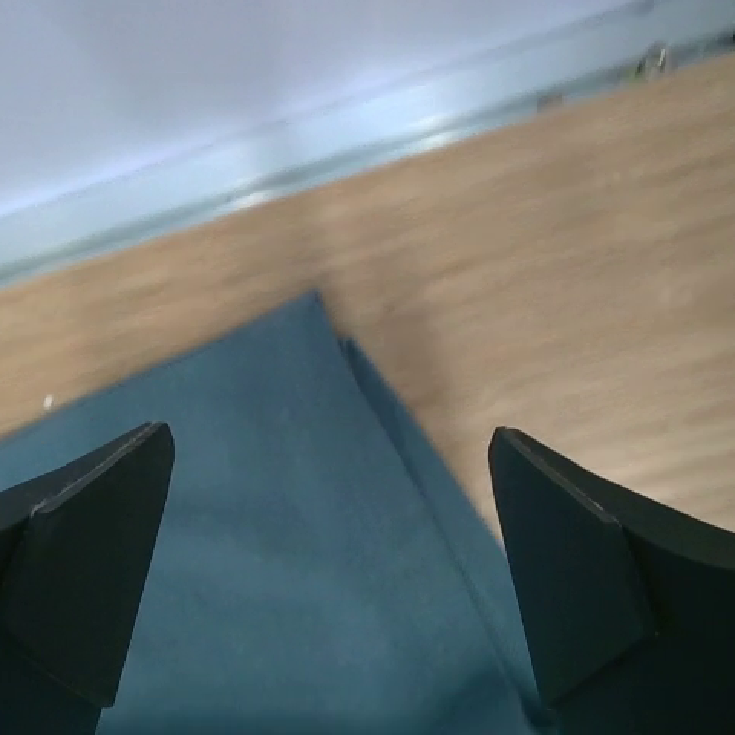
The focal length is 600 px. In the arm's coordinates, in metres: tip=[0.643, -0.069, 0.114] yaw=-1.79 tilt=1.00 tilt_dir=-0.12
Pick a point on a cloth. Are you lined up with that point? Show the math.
Cloth: pixel (329, 593)
Where the gripper would land if lowered vertically: (363, 438)
Offset right in the image ≈ -0.012 m
Offset up in the image ≈ -0.059 m
Image right, in the arm's axes = (cos(yaw), sin(yaw)) = (cos(-1.79), sin(-1.79)) = (-0.217, -0.976)
Image up, in the arm's axes = (-sin(yaw), cos(yaw)) = (0.976, -0.217)
Move = offset right × image right + offset up × image up = -0.012 × (-0.217, -0.976) + (-0.059) × (0.976, -0.217) = (-0.055, 0.025) m
Target = tip + move = (0.643, -0.069) + (-0.055, 0.025) = (0.588, -0.044) m
Length of the move = √((-0.055)² + 0.025²) = 0.060 m
Lined up (within 0.02 m)? 0.060 ≥ 0.02, so no
